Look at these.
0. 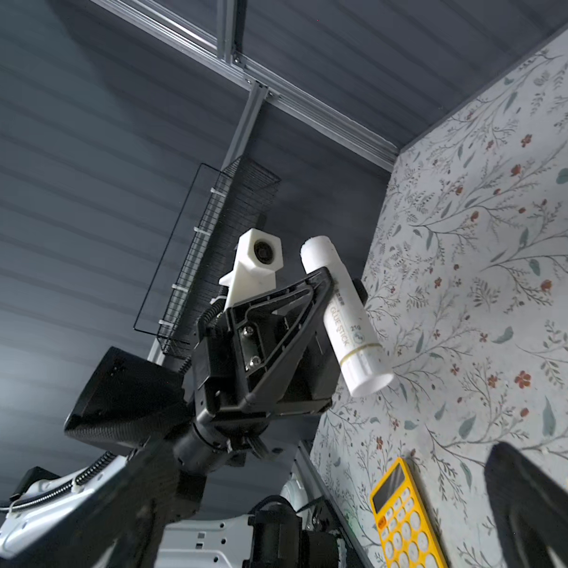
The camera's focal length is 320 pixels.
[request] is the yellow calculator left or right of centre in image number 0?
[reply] Right.
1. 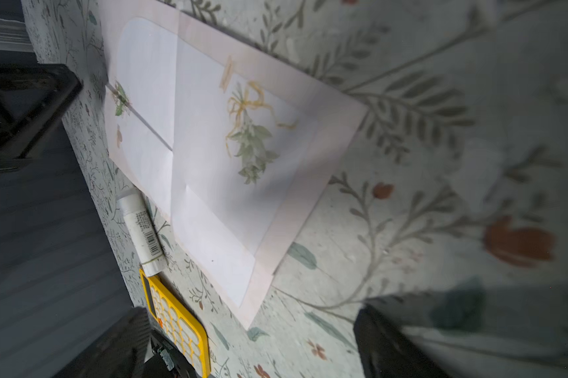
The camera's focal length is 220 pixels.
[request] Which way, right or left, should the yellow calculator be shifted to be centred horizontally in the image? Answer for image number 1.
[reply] Right.
